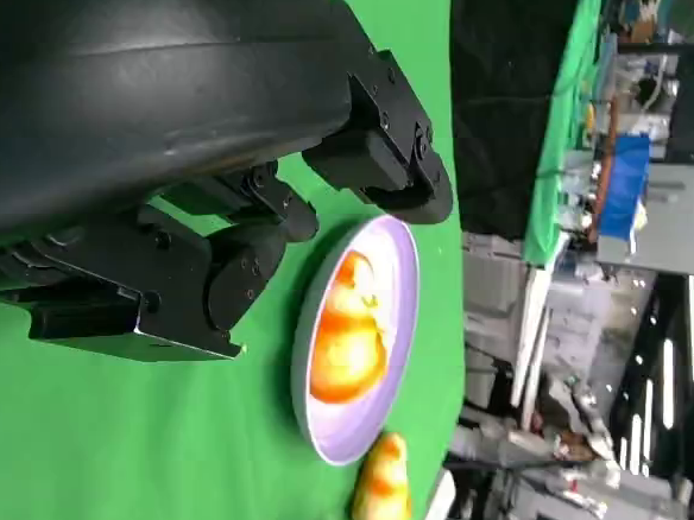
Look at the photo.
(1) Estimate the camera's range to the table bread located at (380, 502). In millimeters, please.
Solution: 441
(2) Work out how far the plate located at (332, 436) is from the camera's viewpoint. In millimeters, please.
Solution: 369
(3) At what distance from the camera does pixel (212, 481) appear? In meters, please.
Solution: 0.262
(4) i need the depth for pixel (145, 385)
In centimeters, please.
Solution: 21.0
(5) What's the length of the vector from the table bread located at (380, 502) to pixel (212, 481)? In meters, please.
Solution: 0.234
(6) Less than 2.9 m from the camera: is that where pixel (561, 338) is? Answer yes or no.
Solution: no
